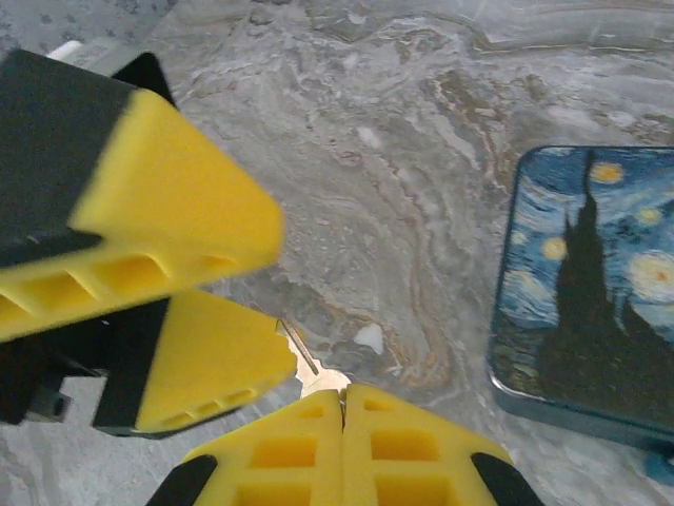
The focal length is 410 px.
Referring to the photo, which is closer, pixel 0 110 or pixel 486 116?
pixel 0 110

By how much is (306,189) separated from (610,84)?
0.25 metres

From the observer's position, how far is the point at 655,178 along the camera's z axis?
0.607 feet

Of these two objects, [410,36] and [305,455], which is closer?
[305,455]

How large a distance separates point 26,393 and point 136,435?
0.136ft

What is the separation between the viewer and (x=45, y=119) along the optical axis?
0.07 meters

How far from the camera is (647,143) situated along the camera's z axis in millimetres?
274

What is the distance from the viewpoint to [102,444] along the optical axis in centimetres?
30.1

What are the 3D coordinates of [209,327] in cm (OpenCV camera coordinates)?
(-4.9, 2.8, 15.7)

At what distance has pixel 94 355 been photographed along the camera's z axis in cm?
15.2

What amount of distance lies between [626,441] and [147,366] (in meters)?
0.21

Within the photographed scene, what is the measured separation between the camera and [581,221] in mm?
187

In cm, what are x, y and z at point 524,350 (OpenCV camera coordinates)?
(7.8, 4.0, 17.1)

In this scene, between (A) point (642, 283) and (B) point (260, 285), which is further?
(B) point (260, 285)

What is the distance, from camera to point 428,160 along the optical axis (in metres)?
0.33

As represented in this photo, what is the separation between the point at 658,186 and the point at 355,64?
307mm

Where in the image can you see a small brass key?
(313, 374)

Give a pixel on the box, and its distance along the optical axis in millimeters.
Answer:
(590, 285), 174 millimeters

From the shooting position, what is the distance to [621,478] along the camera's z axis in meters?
0.20
